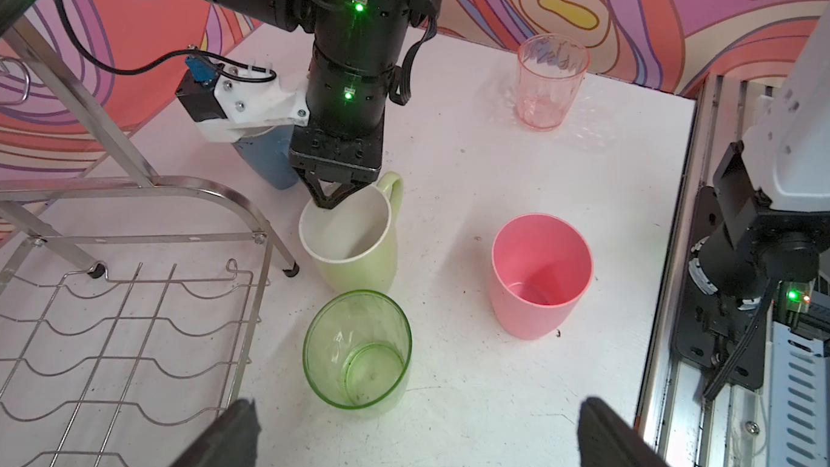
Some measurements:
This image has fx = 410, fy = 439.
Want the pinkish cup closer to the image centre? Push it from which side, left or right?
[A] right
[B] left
A
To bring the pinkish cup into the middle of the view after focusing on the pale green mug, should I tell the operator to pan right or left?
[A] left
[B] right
B
